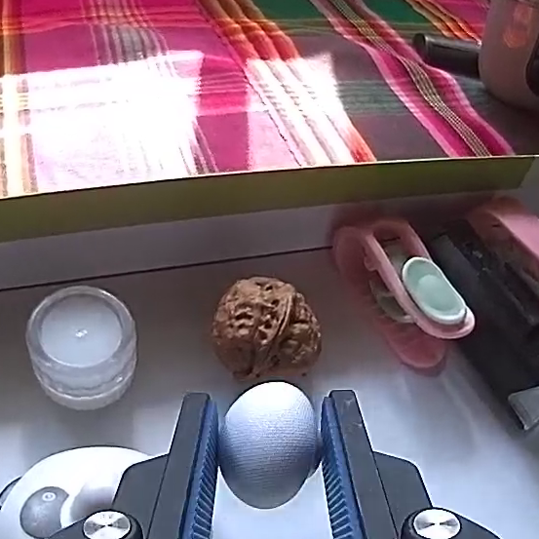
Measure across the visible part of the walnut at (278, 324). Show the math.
Actual size ≈ 2.6 cm
Edge pixels: (211, 335), (315, 318)
Apparent size = √((315 - 211)² + (335 - 318)²) = 105 px
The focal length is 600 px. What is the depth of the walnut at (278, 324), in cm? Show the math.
Distance = focal length · actual size / apparent size = 600 · 2.6 / 105 = 14.9 cm
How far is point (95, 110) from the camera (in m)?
0.224
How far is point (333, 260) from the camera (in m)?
0.189
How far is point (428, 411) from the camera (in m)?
0.161
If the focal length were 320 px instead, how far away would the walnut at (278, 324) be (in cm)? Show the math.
Distance = focal length · actual size / apparent size = 320 · 2.6 / 105 = 7.9 cm
